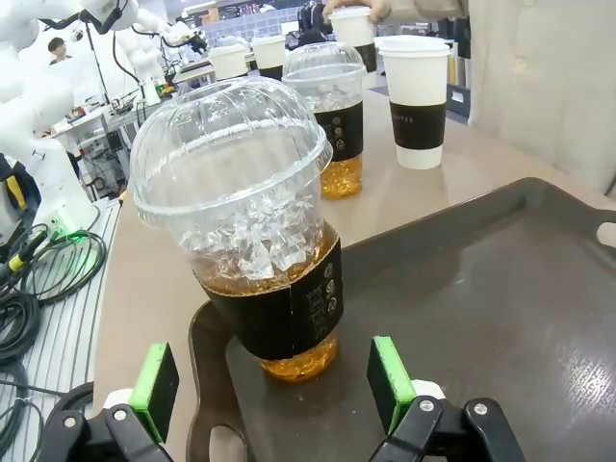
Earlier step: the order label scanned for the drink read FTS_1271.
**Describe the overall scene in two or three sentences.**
A gripper with green-lined fingers reaches toward a clear domed cup holding an amber drink, which sits at the edge of a dark tray on a tan table. More clear and white cups with black sleeves stand behind it. White robot arms, cables and other equipment fill the background on the left.

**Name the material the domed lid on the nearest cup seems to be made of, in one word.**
Plastic

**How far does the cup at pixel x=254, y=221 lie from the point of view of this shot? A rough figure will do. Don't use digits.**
one hundred thirty-one millimetres

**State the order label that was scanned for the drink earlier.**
It was FTS_1271.

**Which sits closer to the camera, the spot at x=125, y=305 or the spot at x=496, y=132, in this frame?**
the spot at x=125, y=305

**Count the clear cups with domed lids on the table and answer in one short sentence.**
There are two clear cups with domed lids.

